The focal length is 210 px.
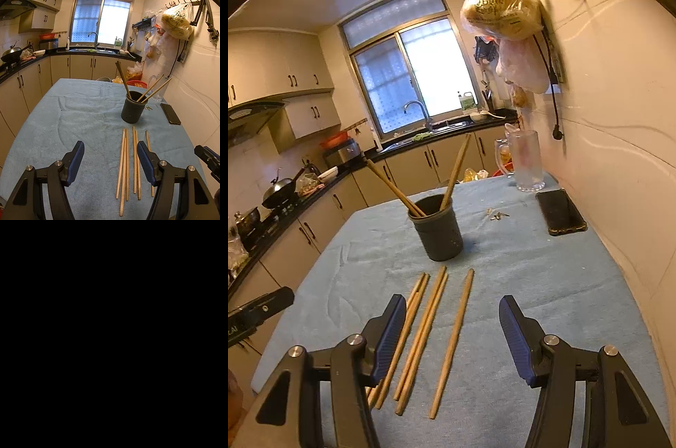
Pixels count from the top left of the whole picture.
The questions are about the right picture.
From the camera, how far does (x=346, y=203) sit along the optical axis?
1.561 m

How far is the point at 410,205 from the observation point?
37.1 centimetres

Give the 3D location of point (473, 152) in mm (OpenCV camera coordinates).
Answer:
(156, -534, 1512)

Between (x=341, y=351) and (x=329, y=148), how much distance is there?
225.5 centimetres

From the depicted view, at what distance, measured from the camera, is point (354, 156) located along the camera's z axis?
163.4cm

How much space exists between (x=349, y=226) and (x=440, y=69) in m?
1.875

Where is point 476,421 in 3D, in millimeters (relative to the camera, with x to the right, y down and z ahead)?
(25, 199, 145)

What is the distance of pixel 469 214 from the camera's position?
1.634 ft

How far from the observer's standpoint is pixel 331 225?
1.347 metres

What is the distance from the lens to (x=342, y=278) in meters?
0.426

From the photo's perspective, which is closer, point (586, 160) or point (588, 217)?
point (586, 160)

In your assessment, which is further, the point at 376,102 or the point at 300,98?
the point at 376,102

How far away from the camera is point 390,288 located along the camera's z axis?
359 millimetres

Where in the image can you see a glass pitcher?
(527, 162)

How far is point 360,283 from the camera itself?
39.3cm

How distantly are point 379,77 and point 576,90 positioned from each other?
7.001 feet

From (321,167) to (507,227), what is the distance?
7.069 ft

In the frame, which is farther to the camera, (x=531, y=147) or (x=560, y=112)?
(x=560, y=112)

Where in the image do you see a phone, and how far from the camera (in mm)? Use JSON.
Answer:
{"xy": [560, 212], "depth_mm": 395}
